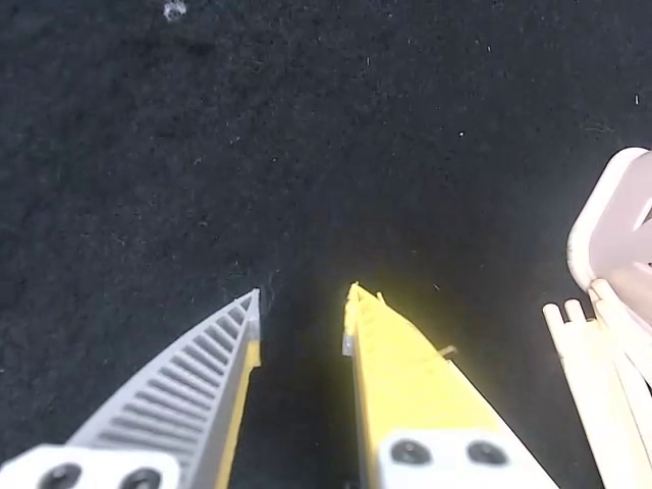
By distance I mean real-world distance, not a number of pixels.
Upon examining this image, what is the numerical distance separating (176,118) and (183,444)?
0.106m

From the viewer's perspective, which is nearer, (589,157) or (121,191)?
(121,191)

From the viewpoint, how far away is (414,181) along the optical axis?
17.1 centimetres

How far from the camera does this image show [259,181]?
0.156 m

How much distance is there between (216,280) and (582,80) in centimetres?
17.3

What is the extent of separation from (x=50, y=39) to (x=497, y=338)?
0.182 meters

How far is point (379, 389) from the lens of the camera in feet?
0.314

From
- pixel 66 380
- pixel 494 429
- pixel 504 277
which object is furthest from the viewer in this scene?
pixel 504 277

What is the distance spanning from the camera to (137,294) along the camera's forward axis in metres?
0.142

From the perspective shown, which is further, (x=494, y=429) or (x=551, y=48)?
(x=551, y=48)

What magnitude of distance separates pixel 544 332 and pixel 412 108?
10.0 centimetres

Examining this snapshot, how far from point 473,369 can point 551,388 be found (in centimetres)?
3.4

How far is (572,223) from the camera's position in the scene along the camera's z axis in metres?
0.188

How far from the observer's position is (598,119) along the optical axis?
0.198 meters

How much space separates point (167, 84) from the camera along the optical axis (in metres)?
0.151

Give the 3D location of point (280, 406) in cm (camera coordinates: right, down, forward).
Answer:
(-1.1, 5.4, 14.9)

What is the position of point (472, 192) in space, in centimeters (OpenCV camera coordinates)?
(6.0, -1.8, 17.7)

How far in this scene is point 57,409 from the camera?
133 millimetres

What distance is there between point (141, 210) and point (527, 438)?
0.519 ft

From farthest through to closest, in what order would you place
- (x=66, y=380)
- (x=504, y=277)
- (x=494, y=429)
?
(x=504, y=277)
(x=66, y=380)
(x=494, y=429)

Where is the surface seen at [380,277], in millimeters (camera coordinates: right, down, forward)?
(24, 14, 163)

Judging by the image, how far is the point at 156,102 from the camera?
0.492 feet

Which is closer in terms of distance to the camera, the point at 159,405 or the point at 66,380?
the point at 159,405
